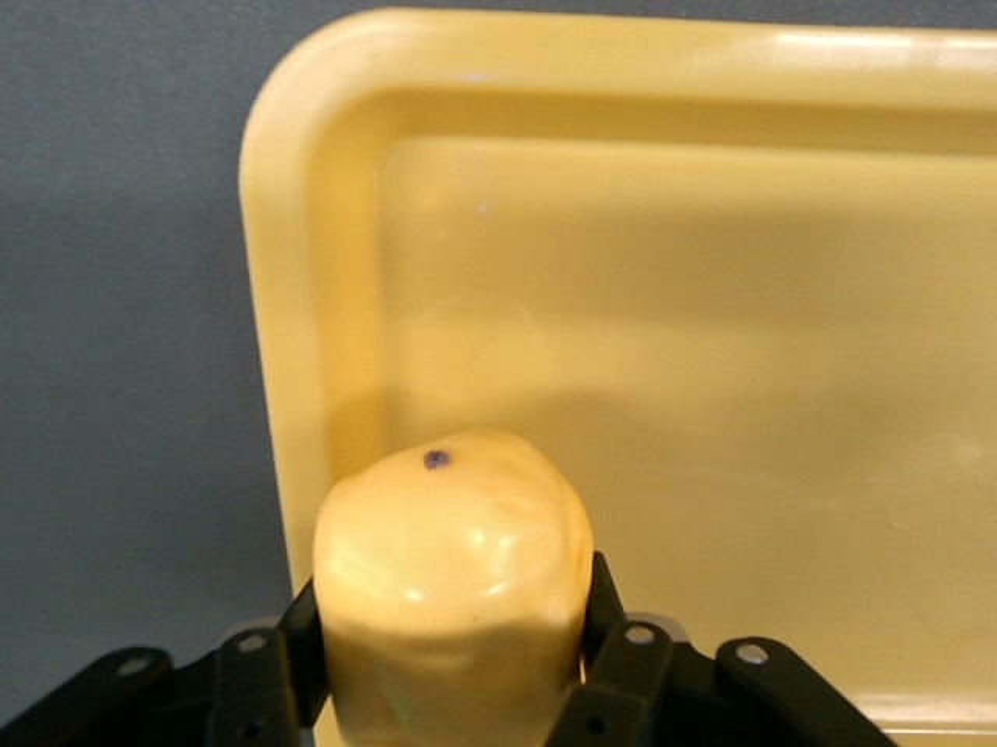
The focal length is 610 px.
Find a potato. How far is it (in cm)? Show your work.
Position in the image: (452, 578)
Edge pixels: (313, 589), (589, 589)
Size in pixels = 589 − 313 = 276 px
Real size ≈ 5.9 cm
Distance from the camera = focal length × real size ÷ size in pixels = 610 × 5.9 ÷ 276 = 13.0 cm
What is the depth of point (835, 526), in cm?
20.1
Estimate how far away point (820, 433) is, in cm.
18.7
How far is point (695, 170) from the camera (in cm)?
15.6
